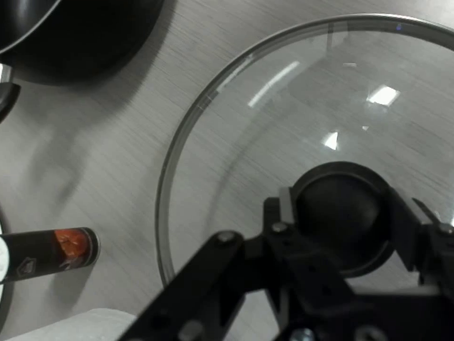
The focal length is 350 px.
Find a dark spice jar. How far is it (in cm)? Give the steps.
Position in the image: (49, 253)
Opposite edges: (30, 231), (40, 276)
Apparent size = sqrt((40 - 30)^2 + (276 - 231)^2) = 46 px
Real size ≈ 4.0 cm
Distance from the camera = focal length * real size / apparent size = 350 * 4.0 / 46 = 30.4 cm
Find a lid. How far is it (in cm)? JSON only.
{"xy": [421, 123], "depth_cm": 26.4}
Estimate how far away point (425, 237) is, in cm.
12.8
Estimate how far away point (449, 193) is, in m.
0.252
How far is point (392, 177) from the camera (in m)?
0.266
